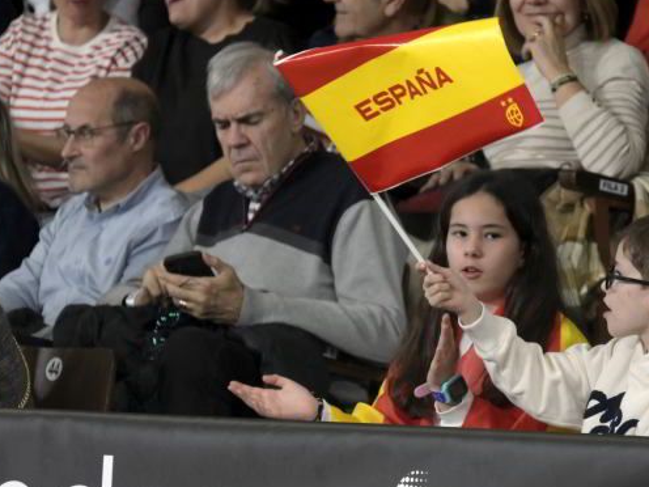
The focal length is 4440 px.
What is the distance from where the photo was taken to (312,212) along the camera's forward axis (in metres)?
12.8

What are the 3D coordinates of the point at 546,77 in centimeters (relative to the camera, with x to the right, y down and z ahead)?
(66, -50, 1329)

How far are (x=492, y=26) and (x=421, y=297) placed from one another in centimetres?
147

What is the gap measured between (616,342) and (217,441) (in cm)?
248

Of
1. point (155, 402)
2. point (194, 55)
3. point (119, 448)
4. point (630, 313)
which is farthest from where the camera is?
point (194, 55)

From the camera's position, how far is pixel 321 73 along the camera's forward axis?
31.4 ft

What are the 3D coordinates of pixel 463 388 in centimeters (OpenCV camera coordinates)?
(32, 34, 1033)

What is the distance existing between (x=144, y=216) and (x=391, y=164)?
4.28 meters

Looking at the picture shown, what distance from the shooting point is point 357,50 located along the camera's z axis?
9.54 m

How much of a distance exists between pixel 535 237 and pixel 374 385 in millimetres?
2017

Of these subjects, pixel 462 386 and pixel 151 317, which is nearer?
pixel 462 386

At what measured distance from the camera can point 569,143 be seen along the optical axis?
1344 centimetres

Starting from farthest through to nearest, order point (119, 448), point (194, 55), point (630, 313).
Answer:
point (194, 55), point (630, 313), point (119, 448)

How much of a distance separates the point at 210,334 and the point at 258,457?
14.2 ft

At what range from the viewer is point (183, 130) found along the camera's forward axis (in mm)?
15366

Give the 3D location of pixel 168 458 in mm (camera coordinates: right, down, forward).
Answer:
(-272, 375, 7746)

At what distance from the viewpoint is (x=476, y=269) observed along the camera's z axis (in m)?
10.6

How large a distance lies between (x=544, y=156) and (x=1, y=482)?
560cm

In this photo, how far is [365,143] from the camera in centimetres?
966

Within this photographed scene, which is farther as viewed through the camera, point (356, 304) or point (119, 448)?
point (356, 304)

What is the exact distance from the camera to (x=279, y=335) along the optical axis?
12.0m

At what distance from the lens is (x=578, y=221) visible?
1284 centimetres

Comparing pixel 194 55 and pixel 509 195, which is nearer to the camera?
pixel 509 195
